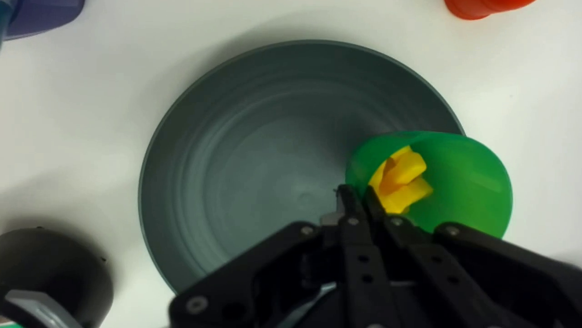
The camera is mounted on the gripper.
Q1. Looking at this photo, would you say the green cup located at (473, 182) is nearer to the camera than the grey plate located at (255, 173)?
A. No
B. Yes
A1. B. Yes

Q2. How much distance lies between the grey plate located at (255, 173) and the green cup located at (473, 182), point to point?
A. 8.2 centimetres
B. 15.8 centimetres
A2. B. 15.8 centimetres

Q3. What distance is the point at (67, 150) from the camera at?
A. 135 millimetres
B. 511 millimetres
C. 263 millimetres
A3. C. 263 millimetres

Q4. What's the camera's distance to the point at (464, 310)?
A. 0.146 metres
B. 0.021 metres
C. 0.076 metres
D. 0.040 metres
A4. C. 0.076 metres

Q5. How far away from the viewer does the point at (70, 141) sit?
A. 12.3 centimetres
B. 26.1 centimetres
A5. B. 26.1 centimetres

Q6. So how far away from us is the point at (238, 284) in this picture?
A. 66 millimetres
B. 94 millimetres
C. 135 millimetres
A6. B. 94 millimetres

